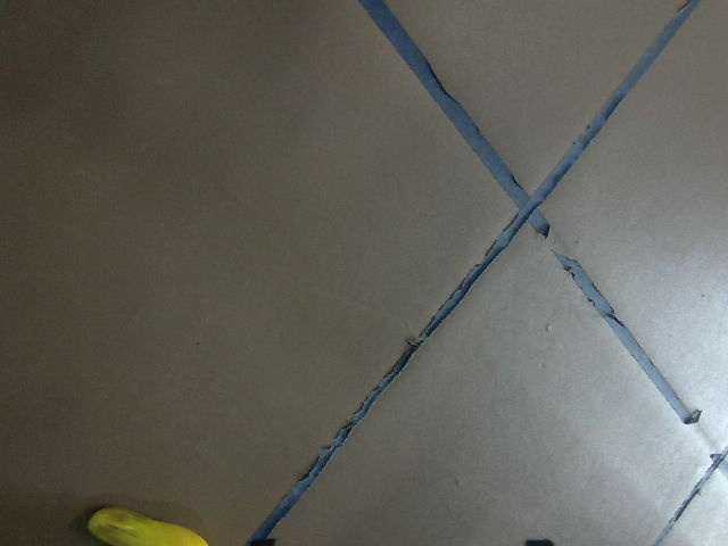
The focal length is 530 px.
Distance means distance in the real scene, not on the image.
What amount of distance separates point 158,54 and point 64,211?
7.7cm

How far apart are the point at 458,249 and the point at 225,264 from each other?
137mm

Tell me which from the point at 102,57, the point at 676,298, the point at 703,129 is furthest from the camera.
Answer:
the point at 676,298

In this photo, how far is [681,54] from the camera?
0.347 m

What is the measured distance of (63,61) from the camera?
0.679 ft

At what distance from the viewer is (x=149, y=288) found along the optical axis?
0.246 metres

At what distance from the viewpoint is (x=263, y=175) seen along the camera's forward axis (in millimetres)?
253

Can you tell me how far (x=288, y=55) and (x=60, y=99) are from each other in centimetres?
9.7

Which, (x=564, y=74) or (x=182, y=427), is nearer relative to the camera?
(x=182, y=427)

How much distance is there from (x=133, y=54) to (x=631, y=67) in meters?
0.290

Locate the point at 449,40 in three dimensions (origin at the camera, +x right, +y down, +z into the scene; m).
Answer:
(0.044, -0.122, 0.274)

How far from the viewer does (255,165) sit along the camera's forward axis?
9.85 inches

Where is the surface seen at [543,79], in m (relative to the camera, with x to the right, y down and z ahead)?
(0.103, -0.114, 0.305)

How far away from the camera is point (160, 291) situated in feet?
0.816

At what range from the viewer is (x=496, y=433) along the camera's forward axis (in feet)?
1.235

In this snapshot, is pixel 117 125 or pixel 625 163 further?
pixel 625 163

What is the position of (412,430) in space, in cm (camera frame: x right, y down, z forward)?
(3.1, 10.0, 34.1)

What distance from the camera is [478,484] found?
38.3cm

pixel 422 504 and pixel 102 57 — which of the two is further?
pixel 422 504

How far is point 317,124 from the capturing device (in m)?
0.257

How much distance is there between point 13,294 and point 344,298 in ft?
0.504

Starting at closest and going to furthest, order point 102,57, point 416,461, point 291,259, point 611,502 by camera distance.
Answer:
1. point 102,57
2. point 291,259
3. point 416,461
4. point 611,502

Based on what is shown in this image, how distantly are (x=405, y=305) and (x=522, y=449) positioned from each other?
16.8 cm
